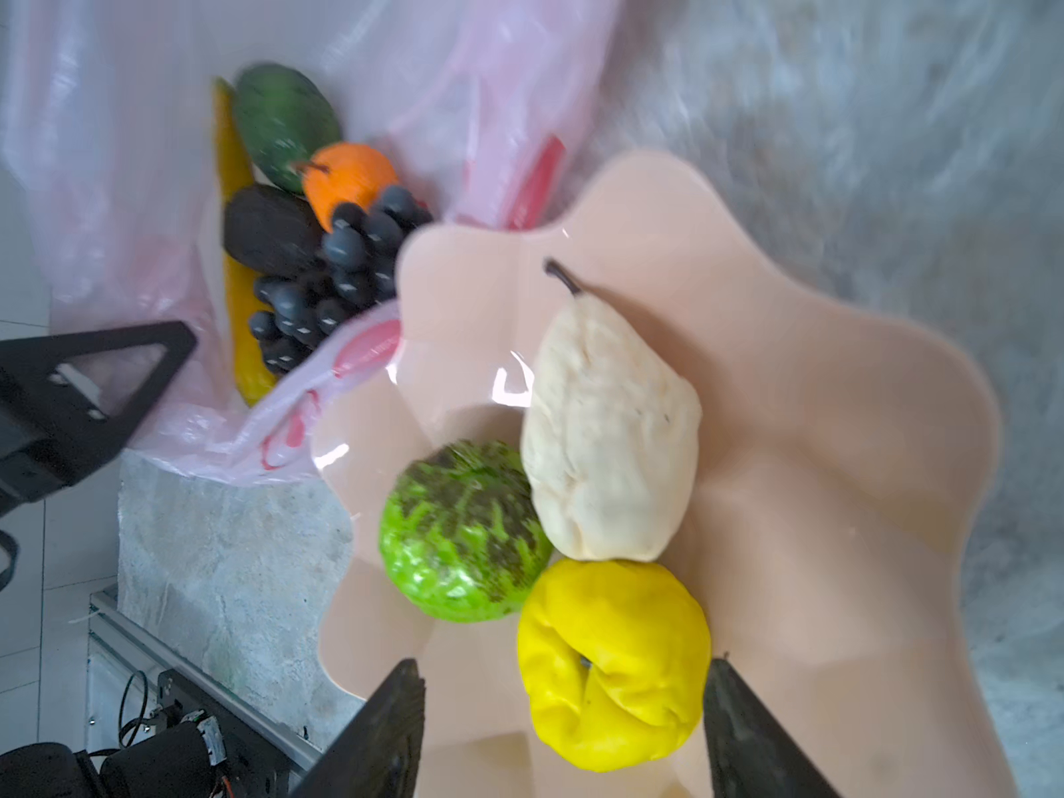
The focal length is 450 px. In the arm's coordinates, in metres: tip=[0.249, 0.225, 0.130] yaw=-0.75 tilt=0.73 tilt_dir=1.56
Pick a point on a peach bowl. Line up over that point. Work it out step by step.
Peach bowl: pixel (843, 414)
Spot straight below the gripper: (651, 600)
Gap right in the image ~ 0.056 m
Gap up in the image ~ 0.056 m
Image right, in the arm's axes = (cos(yaw), sin(yaw)) = (cos(-0.75), sin(-0.75)) = (0.732, -0.682)
Image up, in the arm's axes = (-sin(yaw), cos(yaw)) = (0.682, 0.732)
Move = gap right * image right + gap up * image up = 0.056 * (0.732, -0.682) + 0.056 * (0.682, 0.732) = (0.079, 0.003) m
New position = tip + move = (0.249, 0.225) + (0.079, 0.003) = (0.328, 0.228) m
Distance to move = sqrt(0.079**2 + 0.003**2) = 0.079 m
Lined up before moving (within 0.02 m)? 0.079 >= 0.02, so no
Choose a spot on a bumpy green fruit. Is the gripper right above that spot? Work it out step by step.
Bumpy green fruit: pixel (462, 532)
Spot straight below the gripper: (651, 600)
Gap right in the image ~ -0.065 m
Gap up in the image ~ 0.019 m
Image right, in the arm's axes = (cos(yaw), sin(yaw)) = (cos(-0.75), sin(-0.75)) = (0.732, -0.682)
Image up, in the arm's axes = (-sin(yaw), cos(yaw)) = (0.682, 0.732)
Move = gap right * image right + gap up * image up = -0.065 * (0.732, -0.682) + 0.019 * (0.682, 0.732) = (-0.035, 0.058) m
New position = tip + move = (0.249, 0.225) + (-0.035, 0.058) = (0.214, 0.283) m
Distance to move = sqrt((-0.035)**2 + 0.058**2) = 0.068 m
Lined up (within 0.02 m)? 0.068 >= 0.02, so no
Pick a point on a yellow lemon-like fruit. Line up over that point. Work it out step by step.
Yellow lemon-like fruit: pixel (615, 664)
Spot straight below the gripper: (651, 600)
Gap right in the image ~ -0.008 m
Gap up in the image ~ -0.017 m
Image right, in the arm's axes = (cos(yaw), sin(yaw)) = (cos(-0.75), sin(-0.75)) = (0.732, -0.682)
Image up, in the arm's axes = (-sin(yaw), cos(yaw)) = (0.682, 0.732)
Move = gap right * image right + gap up * image up = -0.008 * (0.732, -0.682) + (-0.017) * (0.682, 0.732) = (-0.017, -0.007) m
New position = tip + move = (0.249, 0.225) + (-0.017, -0.007) = (0.232, 0.218) m
Distance to move = sqrt((-0.017)**2 + (-0.007)**2) = 0.018 m
Lined up before moving (within 0.02 m)? 0.018 < 0.02, so yes
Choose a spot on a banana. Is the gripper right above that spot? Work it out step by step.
Banana: pixel (238, 276)
Spot straight below the gripper: (651, 600)
Gap right in the image ~ -0.294 m
Gap up in the image ~ 0.159 m
Image right, in the arm's axes = (cos(yaw), sin(yaw)) = (cos(-0.75), sin(-0.75)) = (0.732, -0.682)
Image up, in the arm's axes = (-sin(yaw), cos(yaw)) = (0.682, 0.732)
Move = gap right * image right + gap up * image up = -0.294 * (0.732, -0.682) + 0.159 * (0.682, 0.732) = (-0.107, 0.317) m
New position = tip + move = (0.249, 0.225) + (-0.107, 0.317) = (0.142, 0.542) m
Distance to move = sqrt((-0.107)**2 + 0.317**2) = 0.335 m
Lined up (within 0.02 m)? 0.335 >= 0.02, so no
